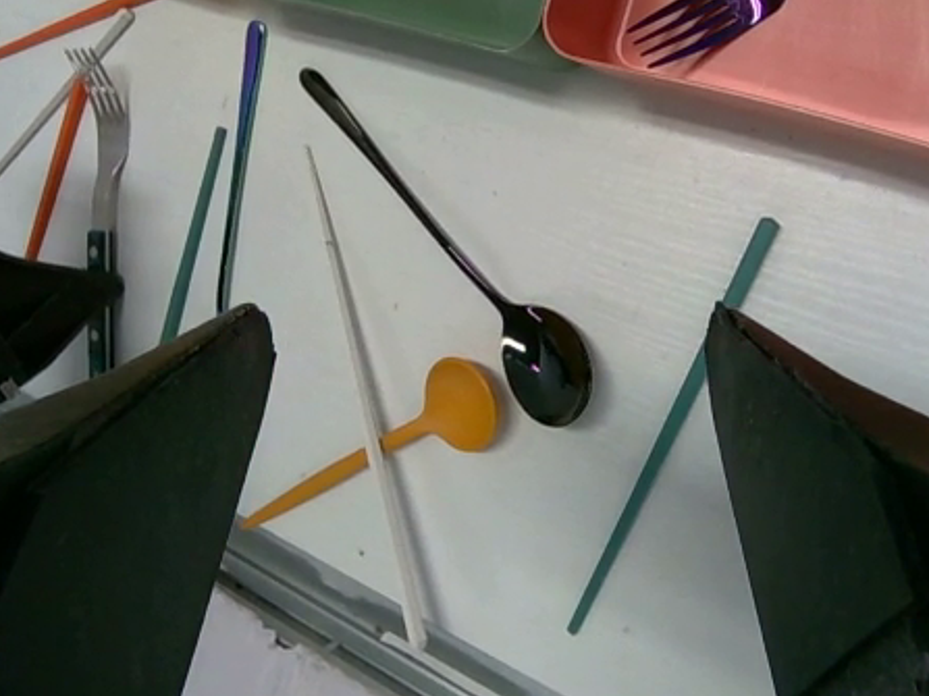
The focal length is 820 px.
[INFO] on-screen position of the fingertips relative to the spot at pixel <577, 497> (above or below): above
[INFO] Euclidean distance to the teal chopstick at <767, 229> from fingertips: 182 mm
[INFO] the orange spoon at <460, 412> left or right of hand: left
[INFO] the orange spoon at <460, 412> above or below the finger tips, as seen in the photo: below
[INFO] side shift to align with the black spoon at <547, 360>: 16 mm to the right
